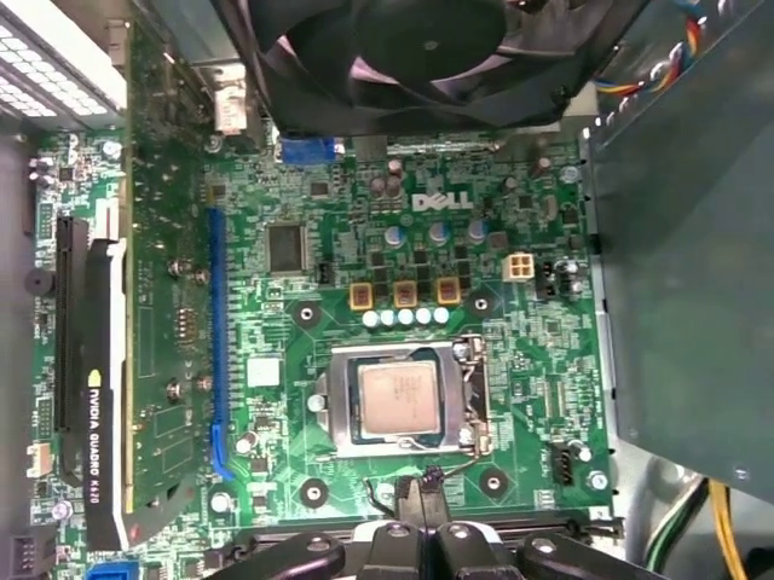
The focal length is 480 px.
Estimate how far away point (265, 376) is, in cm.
20.4
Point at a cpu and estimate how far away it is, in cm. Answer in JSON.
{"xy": [397, 399], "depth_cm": 19.7}
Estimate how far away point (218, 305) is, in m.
0.20
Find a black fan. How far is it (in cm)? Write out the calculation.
Location: (413, 50)
Opposite edges: (248, 67), (596, 67)
Apparent span = 596 - 248 = 348 px
Physical span ≈ 9.3 cm
Distance = focal length * physical span / apparent span = 480 * 9.3 / 348 = 12.8 cm
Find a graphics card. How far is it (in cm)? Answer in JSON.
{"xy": [98, 399], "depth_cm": 13.4}
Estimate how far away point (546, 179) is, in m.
0.21
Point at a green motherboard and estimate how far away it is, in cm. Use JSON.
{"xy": [532, 351], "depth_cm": 20.5}
